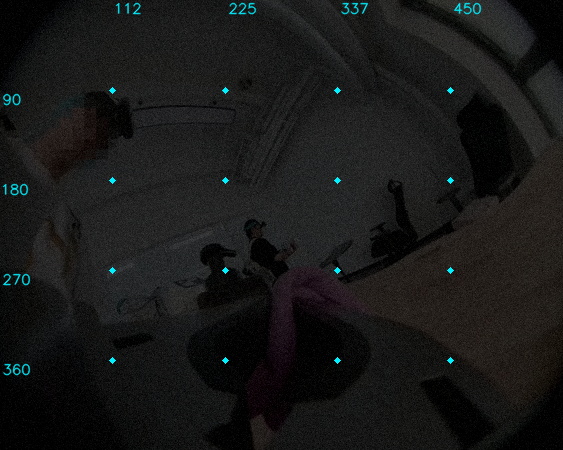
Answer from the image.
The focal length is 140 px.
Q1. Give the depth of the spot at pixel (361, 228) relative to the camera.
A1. ~6.5 ft.

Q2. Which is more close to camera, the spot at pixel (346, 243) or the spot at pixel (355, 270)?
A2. The spot at pixel (346, 243).

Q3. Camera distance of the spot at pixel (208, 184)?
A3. ~9.0 ft.

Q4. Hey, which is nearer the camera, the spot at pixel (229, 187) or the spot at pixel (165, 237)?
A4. The spot at pixel (165, 237).

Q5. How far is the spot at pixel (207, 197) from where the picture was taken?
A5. ~8.5 ft.

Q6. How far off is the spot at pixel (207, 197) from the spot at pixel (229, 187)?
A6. ~1.9 ft.

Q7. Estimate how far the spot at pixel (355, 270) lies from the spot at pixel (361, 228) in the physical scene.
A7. ~2.6 ft.

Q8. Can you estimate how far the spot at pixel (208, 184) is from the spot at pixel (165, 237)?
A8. ~4.6 ft.

